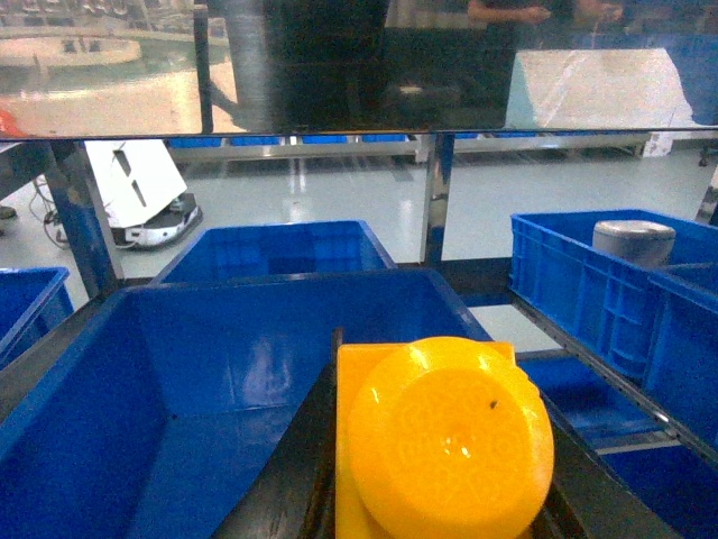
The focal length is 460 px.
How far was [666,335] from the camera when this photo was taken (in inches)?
22.43

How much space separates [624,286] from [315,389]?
67.1 centimetres

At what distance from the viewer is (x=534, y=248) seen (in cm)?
90.6

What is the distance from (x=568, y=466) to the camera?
64 mm

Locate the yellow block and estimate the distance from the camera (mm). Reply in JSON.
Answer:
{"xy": [449, 444], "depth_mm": 63}

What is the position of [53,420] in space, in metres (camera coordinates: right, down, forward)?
(-0.240, 0.107, 0.339)

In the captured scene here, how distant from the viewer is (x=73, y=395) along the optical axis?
1.211 ft

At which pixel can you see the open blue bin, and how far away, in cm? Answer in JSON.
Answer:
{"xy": [168, 371], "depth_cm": 54.6}

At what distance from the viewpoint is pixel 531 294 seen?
91.9cm

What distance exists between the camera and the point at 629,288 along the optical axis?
620 mm

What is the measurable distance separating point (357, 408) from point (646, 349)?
0.666 meters

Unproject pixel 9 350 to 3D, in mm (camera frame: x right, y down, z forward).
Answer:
(-585, 115, 726)

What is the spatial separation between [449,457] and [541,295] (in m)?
0.888

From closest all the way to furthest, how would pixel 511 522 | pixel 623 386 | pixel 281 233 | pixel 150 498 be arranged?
pixel 511 522 < pixel 150 498 < pixel 623 386 < pixel 281 233

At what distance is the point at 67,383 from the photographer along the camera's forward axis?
36.2 cm

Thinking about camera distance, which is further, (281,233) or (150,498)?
(281,233)

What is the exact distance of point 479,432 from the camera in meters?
0.061

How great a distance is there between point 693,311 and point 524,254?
435 millimetres
